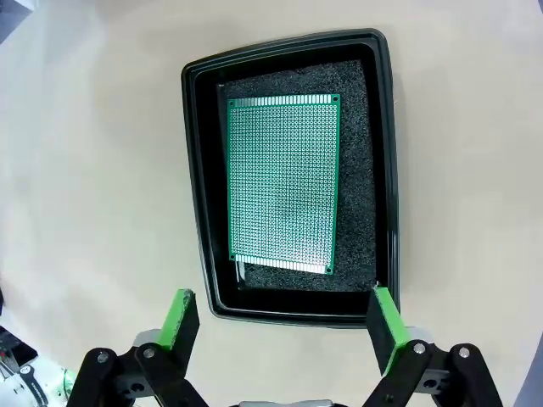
[request] Nearer to camera: point (x=404, y=167), or point (x=47, y=112)?
[reply] point (x=404, y=167)
[request] How far does the black tray at pixel (x=198, y=195) lie from the point of view of this shot in cm? Just the number.
[reply] 21.0
[request] How far is the black tray at pixel (x=198, y=195) from the PCB at pixel (x=282, y=182) in cm? Just the number.
[reply] 5.9
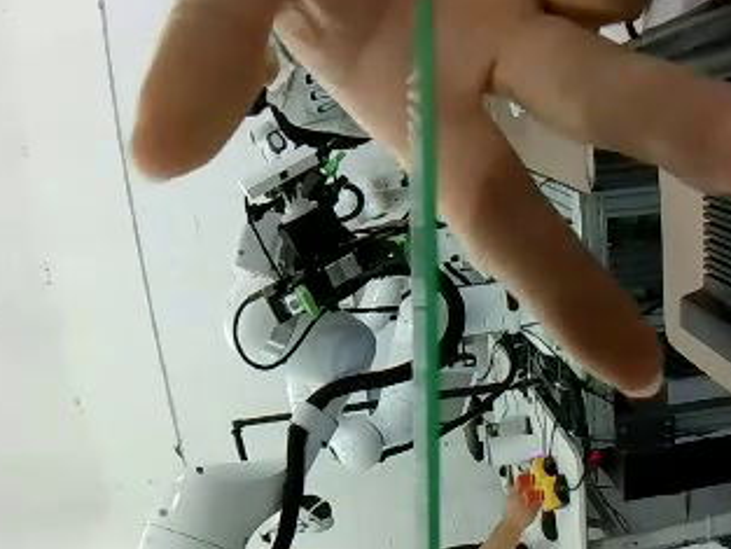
[request] Nearer to camera: point (x=138, y=381), or point (x=715, y=346)?
[reply] point (x=715, y=346)
[request] How far does point (x=99, y=400) lie from the point of view of this shot in cm? Just the number.
[reply] 509.6
[request] How far is point (x=45, y=38) from point (x=185, y=419) in cm? Just the number.
[reply] 249.5
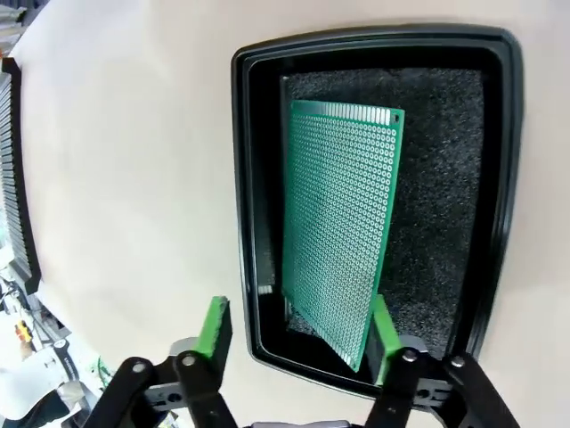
[request] Nearer to camera: the PCB at pixel (x=342, y=233), or point (x=157, y=125)?
[reply] PCB at pixel (x=342, y=233)
[request] How far does the shallow black tray at pixel (x=245, y=178) lie from the point of view of this shot in cm? Just the number.
[reply] 17.1
[request] How far is the shallow black tray at pixel (x=245, y=178) from the PCB at pixel (x=342, y=233) in cm? Just the number.
[reply] 5.9
